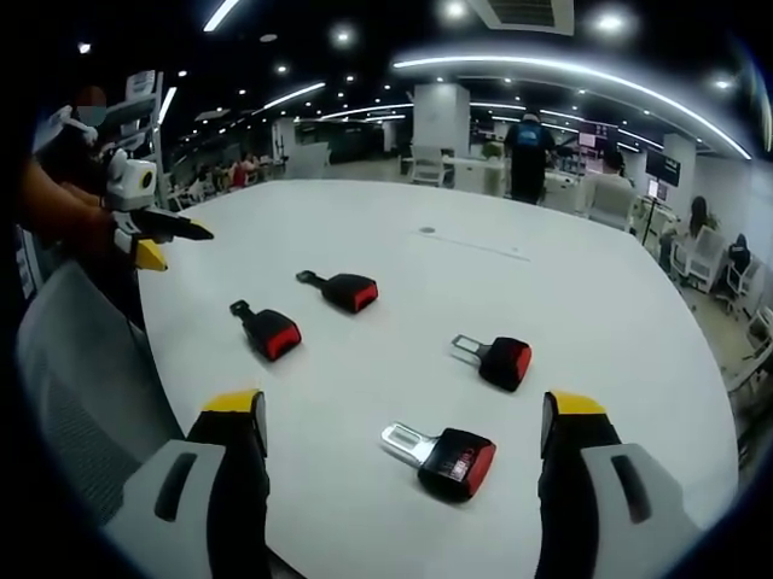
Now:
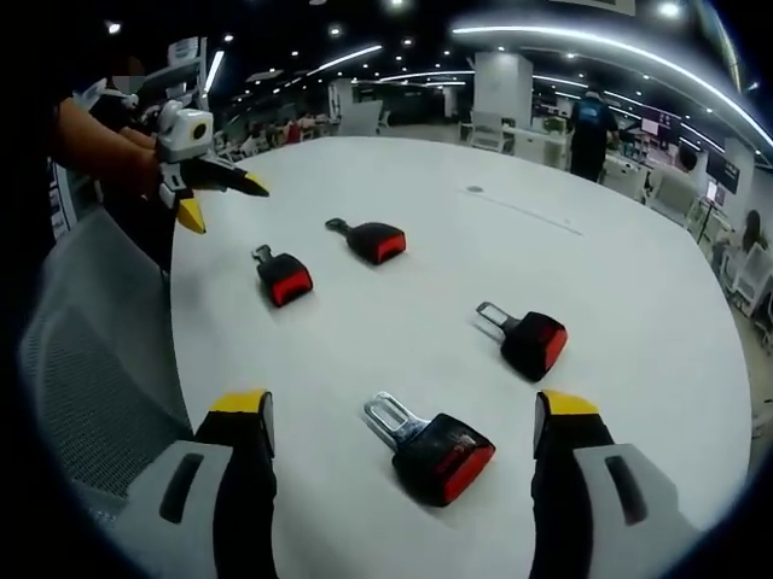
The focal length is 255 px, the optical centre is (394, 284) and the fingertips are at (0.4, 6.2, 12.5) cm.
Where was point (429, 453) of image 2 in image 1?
[445, 461]
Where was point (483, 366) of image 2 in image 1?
[466, 386]
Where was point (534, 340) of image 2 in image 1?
[505, 360]
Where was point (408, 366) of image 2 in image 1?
[406, 397]
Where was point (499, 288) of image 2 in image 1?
[466, 321]
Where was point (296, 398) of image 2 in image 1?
[315, 439]
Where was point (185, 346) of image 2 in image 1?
[180, 400]
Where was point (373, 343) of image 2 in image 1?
[370, 382]
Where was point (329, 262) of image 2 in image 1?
[309, 314]
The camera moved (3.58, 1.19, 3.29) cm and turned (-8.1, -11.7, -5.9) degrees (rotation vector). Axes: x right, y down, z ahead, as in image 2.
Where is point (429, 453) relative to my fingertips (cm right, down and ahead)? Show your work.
Match in image 1: (445, 461)
Lens distortion: significant, but it mostly cancels in the depth
Without the rotation = (445, 461) rotated by (8.1, 11.7, 5.9) degrees = (479, 426)
Disparity in x = 479 - 429 = 50 px
Pixels from centre = 479 - 394 = 85 px
Depth = (focal length * move right - pixels from centre * move ahead) / disparity = (255 * 3.58 - 85 * 3.29) / 50 = (912.9 - 279.65) / 50 = 633.25 / 50 = 12.7 cm
Right of the camera: about 2.1 cm
Down from the camera: about 10.1 cm
From the fingertips = (right, down, depth) - fingertips = (2.1, 10.1, 12.7) - (0.4, 6.2, 12.5) = (1.7, 3.9, 0.2) cm
Between the fingers? no
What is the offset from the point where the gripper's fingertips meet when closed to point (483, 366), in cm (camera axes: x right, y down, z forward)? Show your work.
Match in image 1: (466, 386)
Lens distortion: small
Without the rotation = (466, 386) rotated by (8.1, 11.7, 5.9) degrees = (512, 362)
Disparity in x = 512 - 483 = 29 px
Pixels from centre = 512 - 394 = 118 px
Depth = (focal length * move right - pixels from centre * move ahead) / disparity = (255 * 3.58 - 118 * 3.29) / 29 = (912.9 - 388.22) / 29 = 524.68 / 29 = 18.1 cm
Right of the camera: about 6.9 cm
Down from the camera: about 6.3 cm
From the fingertips = (right, down, depth) - fingertips = (6.9, 6.3, 18.1) - (0.4, 6.2, 12.5) = (6.5, 0.1, 5.6) cm
Between the fingers? no
